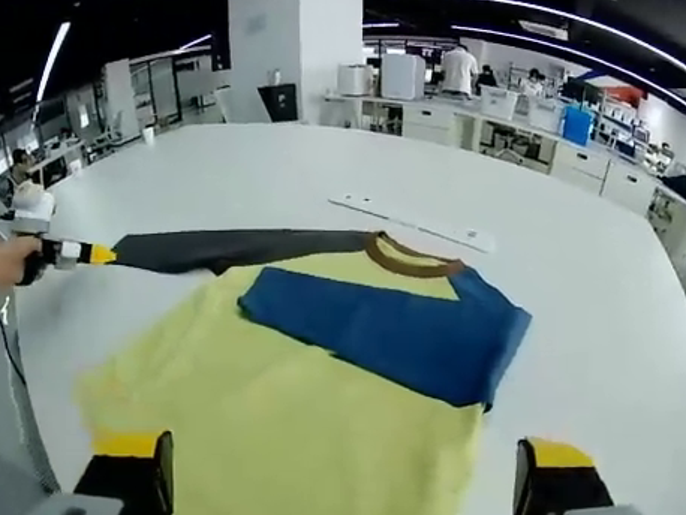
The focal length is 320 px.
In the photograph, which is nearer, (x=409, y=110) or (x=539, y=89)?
(x=409, y=110)

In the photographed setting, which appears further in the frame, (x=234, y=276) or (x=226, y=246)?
(x=226, y=246)

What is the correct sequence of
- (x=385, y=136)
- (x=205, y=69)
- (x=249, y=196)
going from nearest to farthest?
(x=249, y=196)
(x=385, y=136)
(x=205, y=69)

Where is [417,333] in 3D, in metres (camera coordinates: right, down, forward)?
(0.073, 0.073, 0.297)

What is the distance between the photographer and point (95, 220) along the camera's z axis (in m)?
0.587

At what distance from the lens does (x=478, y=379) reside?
0.789 ft

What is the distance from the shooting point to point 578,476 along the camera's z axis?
5.7 cm

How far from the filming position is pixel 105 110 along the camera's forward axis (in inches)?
167.55

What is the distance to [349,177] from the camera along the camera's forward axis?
68.3cm

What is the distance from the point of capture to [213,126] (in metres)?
1.526

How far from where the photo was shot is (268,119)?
199.3 centimetres

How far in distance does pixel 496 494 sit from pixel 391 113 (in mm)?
4436

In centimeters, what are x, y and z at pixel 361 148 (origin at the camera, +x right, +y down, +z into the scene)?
(5.6, -32.5, 90.2)

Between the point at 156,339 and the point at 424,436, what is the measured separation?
288 mm

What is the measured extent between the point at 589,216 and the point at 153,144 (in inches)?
70.10

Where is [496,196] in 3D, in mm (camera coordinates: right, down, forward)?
(331, -138, 620)

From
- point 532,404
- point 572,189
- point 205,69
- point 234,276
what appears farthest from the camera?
point 205,69

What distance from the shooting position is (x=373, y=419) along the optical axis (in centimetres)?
22.5

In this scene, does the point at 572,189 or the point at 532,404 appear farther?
the point at 572,189

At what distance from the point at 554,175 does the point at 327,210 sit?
78.82 inches

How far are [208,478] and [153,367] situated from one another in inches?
5.36

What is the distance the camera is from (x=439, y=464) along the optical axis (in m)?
0.187

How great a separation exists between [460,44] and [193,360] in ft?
23.316
